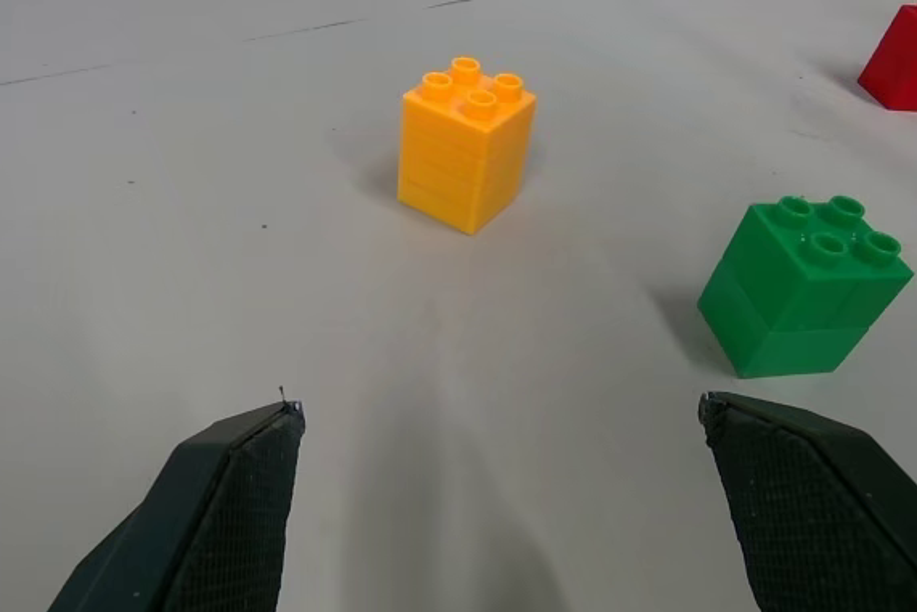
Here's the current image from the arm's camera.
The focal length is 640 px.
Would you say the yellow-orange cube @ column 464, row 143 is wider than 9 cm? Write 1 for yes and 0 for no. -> 0
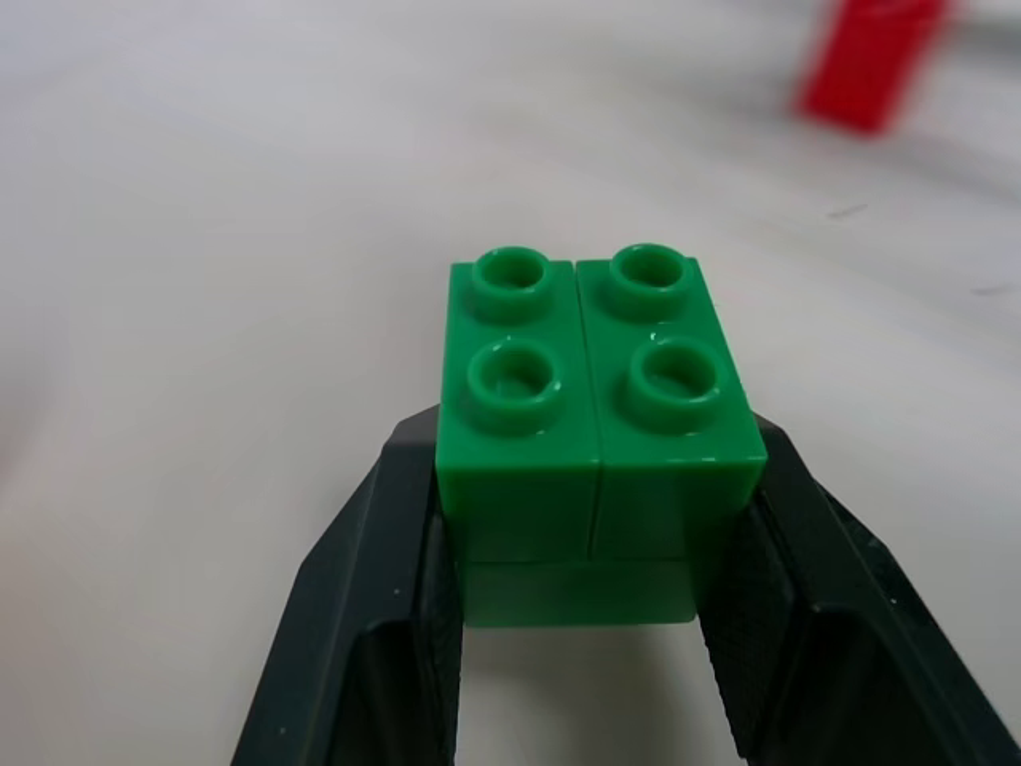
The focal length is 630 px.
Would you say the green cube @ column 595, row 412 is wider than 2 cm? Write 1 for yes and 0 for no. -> 1
